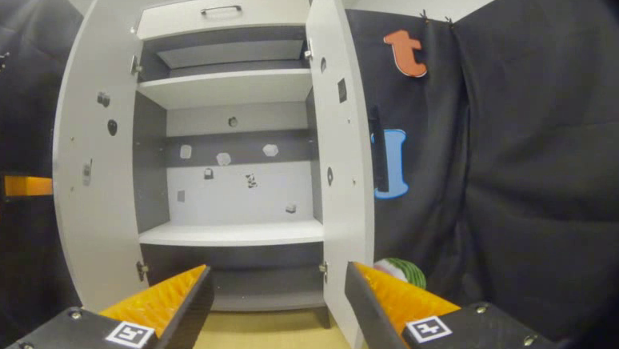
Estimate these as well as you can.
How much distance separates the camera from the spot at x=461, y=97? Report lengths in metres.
0.955 metres
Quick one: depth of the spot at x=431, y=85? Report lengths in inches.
38.2 inches
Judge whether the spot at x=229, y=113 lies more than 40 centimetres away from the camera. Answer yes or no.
yes
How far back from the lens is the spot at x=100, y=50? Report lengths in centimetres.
30.3 centimetres
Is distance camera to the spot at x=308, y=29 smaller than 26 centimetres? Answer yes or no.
no
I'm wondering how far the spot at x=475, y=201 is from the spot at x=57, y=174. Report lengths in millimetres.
1314 millimetres
